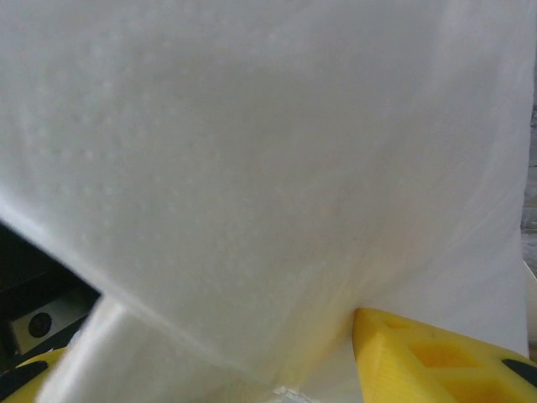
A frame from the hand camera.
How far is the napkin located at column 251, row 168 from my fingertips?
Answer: 4.8 cm.
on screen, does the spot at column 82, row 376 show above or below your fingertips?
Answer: Below.
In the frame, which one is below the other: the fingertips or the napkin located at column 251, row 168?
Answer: The fingertips.
